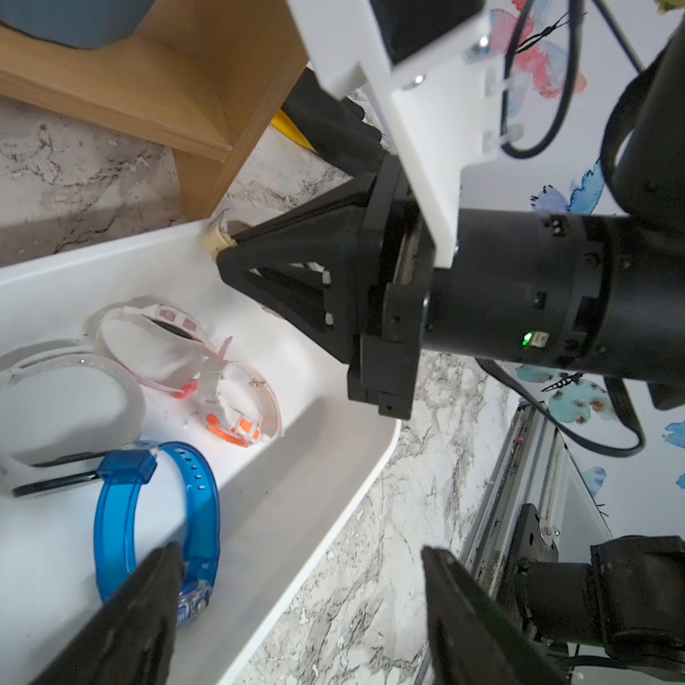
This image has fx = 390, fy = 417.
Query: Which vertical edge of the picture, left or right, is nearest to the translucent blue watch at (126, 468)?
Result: left
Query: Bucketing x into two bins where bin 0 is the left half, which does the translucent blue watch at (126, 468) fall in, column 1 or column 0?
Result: column 0
